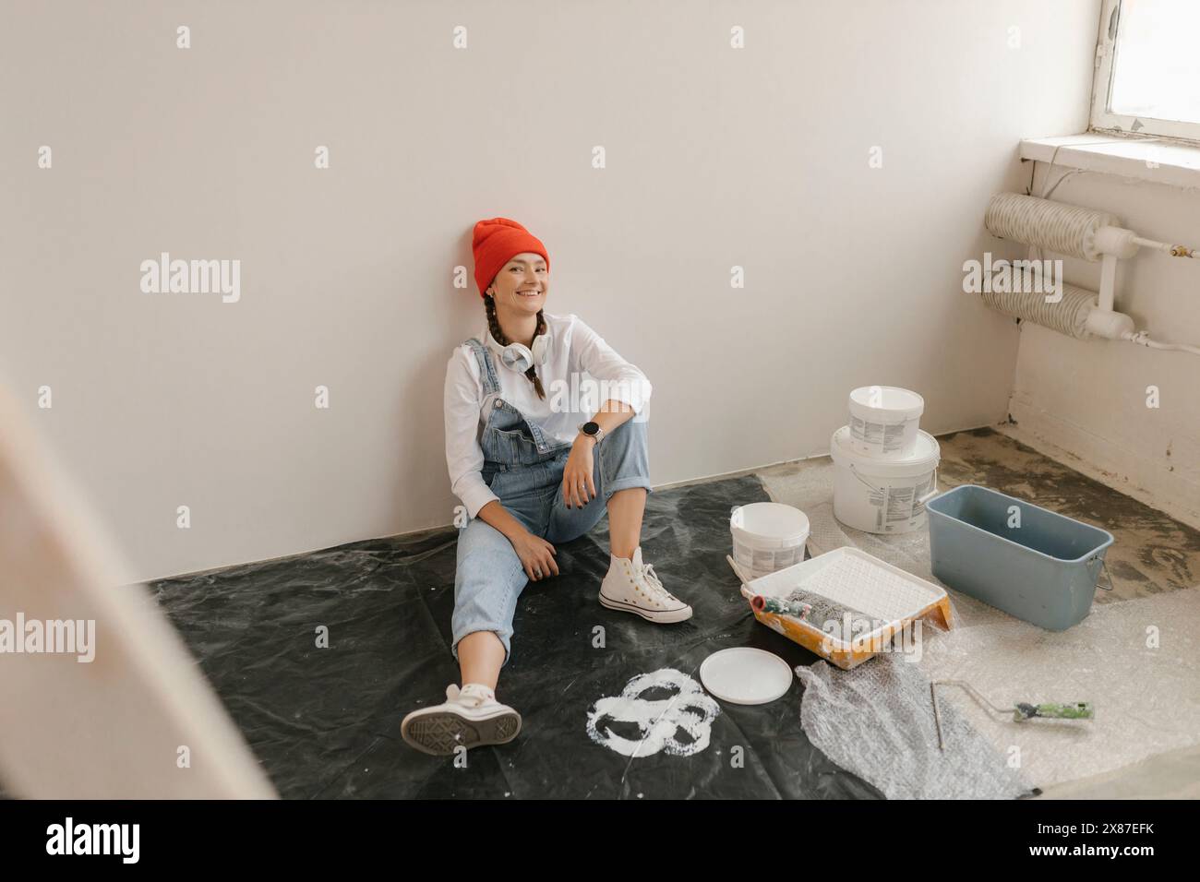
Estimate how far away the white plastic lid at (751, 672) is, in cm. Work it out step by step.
Edges: (698, 675), (793, 675)
Physical size: about 17.6 cm
Size in pixels = 793 - 698 = 95 px
Focal length: about 950 px
Depth = focal length * physical size / size in pixels = 950 * 17.6 / 95 = 176.0 cm
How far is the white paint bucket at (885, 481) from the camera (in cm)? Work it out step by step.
Edges: (832, 481), (937, 481)
Physical size: about 25.1 cm
Size in pixels = 937 - 832 = 105 px
Depth = focal length * physical size / size in pixels = 950 * 25.1 / 105 = 227.1 cm
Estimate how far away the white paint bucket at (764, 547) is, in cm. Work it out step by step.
Edges: (730, 532), (810, 532)
Physical size: about 17.6 cm
Size in pixels = 810 - 730 = 80 px
Depth = focal length * physical size / size in pixels = 950 * 17.6 / 80 = 209.0 cm
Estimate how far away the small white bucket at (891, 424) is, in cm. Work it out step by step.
Edges: (849, 411), (923, 411)
Physical size: about 17.6 cm
Size in pixels = 923 - 849 = 74 px
Depth = focal length * physical size / size in pixels = 950 * 17.6 / 74 = 225.9 cm
